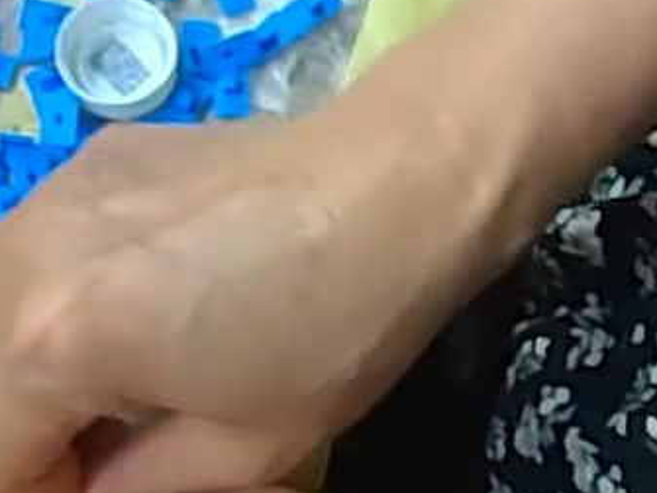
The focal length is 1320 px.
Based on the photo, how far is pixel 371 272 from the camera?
0.822ft

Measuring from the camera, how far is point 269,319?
245mm

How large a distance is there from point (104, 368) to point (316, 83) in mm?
134

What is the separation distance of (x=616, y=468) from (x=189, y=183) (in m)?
0.127

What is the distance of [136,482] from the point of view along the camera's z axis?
28.6cm

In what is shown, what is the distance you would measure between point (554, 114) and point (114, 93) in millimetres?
138

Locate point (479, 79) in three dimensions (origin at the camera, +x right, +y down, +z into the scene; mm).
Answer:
(30, -33, 261)

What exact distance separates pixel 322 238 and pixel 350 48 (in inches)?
4.79

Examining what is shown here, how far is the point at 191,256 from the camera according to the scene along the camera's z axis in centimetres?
24.9

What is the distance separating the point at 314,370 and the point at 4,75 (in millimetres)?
148

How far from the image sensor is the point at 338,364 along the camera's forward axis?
0.250 meters

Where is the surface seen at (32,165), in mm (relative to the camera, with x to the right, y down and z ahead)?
(-75, -20, 333)

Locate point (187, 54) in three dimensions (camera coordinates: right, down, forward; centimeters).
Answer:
(-3.8, -5.1, 34.9)

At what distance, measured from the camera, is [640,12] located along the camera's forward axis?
10.20 inches

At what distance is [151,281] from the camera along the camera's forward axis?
0.245 metres

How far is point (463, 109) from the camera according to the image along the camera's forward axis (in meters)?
0.256

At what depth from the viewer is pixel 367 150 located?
25.4 cm

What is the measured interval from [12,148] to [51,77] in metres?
0.023
